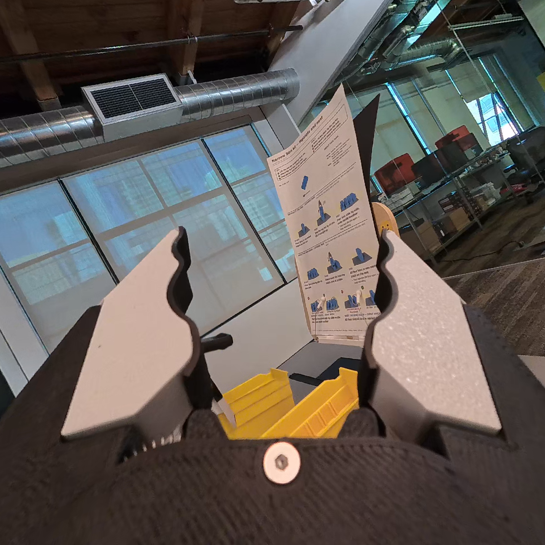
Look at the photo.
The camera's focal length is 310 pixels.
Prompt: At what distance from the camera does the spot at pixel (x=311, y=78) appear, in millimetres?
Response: Roughly 3172 millimetres from the viewpoint.

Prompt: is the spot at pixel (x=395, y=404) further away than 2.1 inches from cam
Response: yes

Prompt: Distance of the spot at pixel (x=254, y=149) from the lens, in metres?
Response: It's about 3.889 metres away.

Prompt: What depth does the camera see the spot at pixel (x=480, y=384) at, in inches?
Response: I'd estimate 2.6 inches.

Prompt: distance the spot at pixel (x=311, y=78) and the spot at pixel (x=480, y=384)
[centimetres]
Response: That's roughly 381.7 centimetres.

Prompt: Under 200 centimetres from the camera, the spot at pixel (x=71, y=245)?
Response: no

